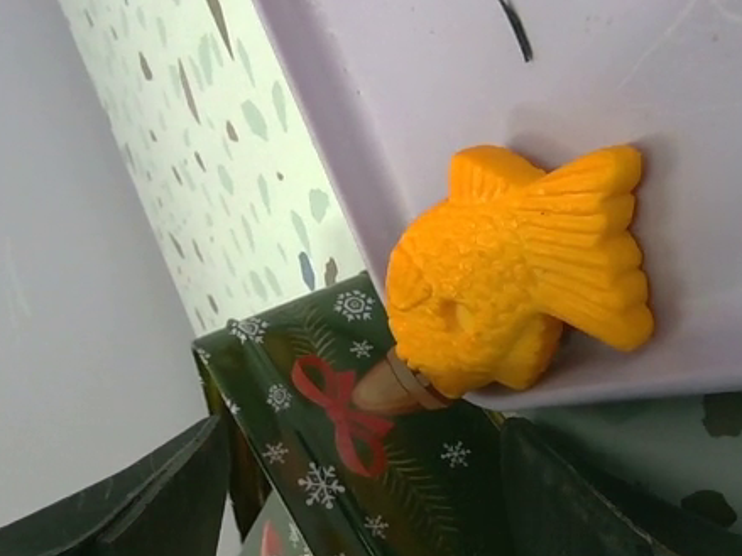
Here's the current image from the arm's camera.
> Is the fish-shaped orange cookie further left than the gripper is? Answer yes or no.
no
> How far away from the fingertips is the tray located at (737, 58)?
10.1 cm
